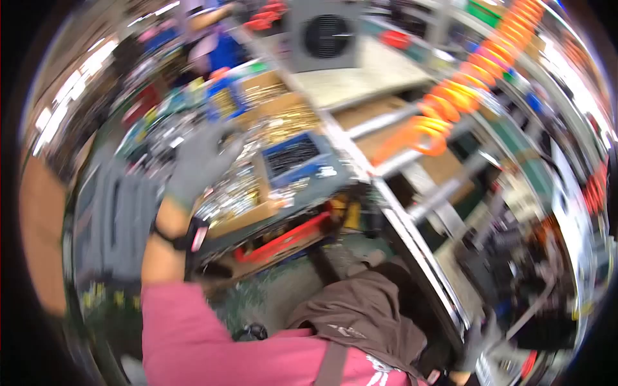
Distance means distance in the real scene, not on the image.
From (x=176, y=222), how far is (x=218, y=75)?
687 mm

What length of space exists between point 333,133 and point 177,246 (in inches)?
18.59

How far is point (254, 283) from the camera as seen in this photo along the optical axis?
3.393ft

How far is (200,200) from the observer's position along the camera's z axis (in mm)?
412

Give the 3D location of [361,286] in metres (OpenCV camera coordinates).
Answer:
(0.111, 0.253, 0.482)

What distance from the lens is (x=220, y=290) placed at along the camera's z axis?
3.219 ft

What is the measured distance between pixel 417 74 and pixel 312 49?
50.8 centimetres

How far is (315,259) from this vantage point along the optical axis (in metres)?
1.12

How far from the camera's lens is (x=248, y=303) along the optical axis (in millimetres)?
982

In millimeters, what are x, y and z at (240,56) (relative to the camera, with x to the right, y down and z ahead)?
(-400, -685, 765)

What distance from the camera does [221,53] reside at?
802mm

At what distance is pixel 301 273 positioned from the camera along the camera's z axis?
3.496ft

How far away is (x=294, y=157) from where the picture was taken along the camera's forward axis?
447 millimetres

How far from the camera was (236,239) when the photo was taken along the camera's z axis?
15.74 inches

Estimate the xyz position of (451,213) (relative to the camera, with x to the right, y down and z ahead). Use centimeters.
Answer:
(50.7, 7.9, 64.4)
